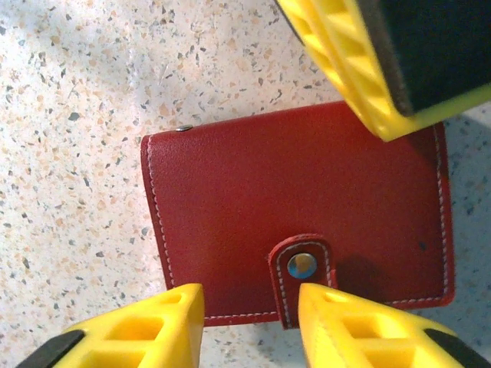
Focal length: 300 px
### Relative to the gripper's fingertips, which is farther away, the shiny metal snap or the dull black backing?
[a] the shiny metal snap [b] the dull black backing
b

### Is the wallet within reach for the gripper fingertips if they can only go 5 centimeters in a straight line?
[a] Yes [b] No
a

